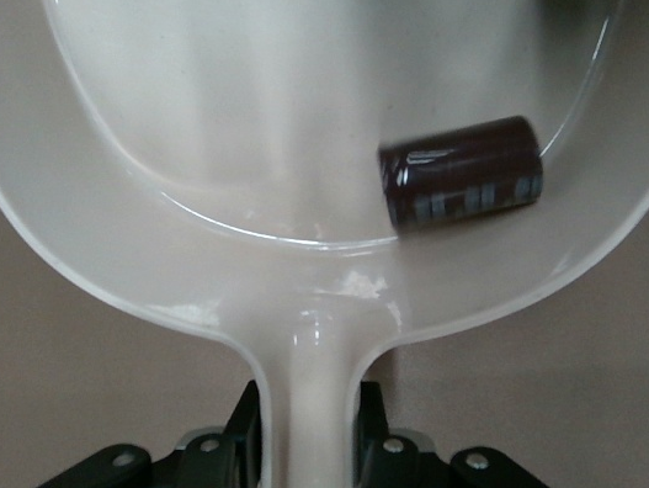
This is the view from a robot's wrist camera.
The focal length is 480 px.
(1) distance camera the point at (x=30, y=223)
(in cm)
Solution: 14.1
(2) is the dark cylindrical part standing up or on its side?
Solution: on its side
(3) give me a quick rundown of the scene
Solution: A black two-jaw gripper is holding a glossy white pan-like scoop over a plain brownish surface. A dark brown cylinder with pale markings lies inside it, toward the right.
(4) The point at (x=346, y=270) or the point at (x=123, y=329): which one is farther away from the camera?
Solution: point at (x=123, y=329)
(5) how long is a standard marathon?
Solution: A marathon is about 42.2 km long.
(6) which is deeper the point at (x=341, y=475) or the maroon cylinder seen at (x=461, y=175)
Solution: maroon cylinder seen at (x=461, y=175)
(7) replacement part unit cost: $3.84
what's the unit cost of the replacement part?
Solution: $3.84
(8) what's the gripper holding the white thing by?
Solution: its handle
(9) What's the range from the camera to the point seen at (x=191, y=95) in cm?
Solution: 18.5
